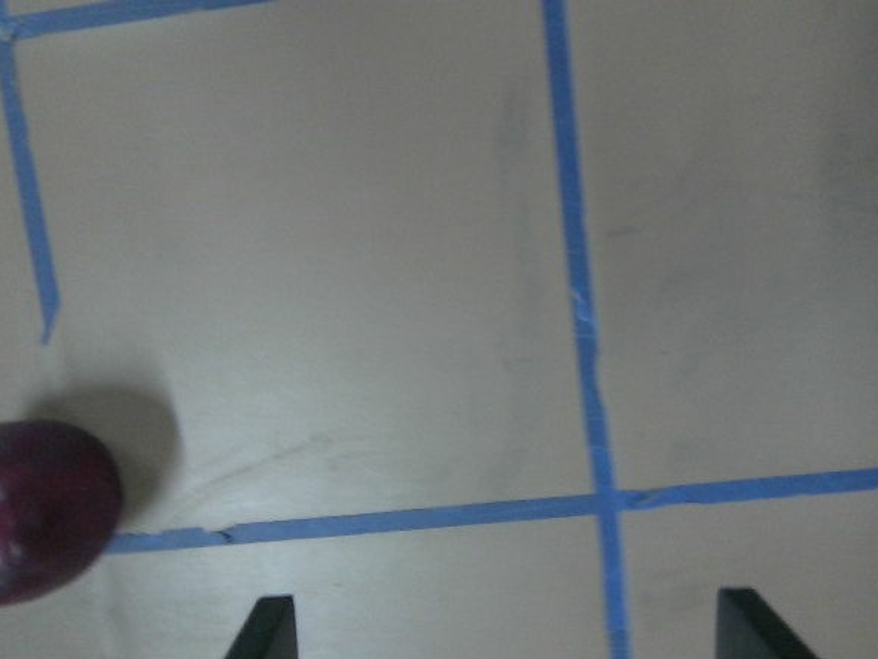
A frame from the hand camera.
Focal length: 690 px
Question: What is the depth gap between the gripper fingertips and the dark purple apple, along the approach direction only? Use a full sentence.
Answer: The dark purple apple lies ahead of the gripper tips, along the gripper axis, by 13 centimetres.

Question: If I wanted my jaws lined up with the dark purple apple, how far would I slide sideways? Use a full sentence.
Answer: Relative to the jaws, the side-to-side position of the dark purple apple is 18 centimetres left.

